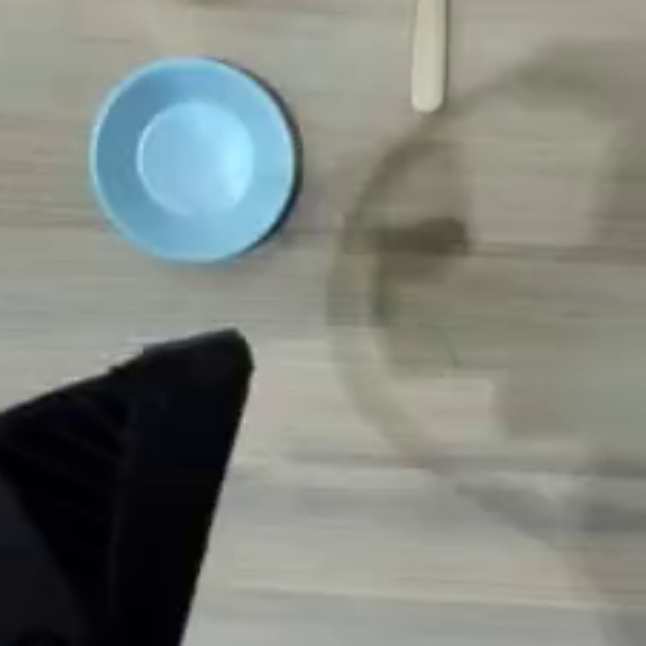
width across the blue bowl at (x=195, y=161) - 0.079 meters
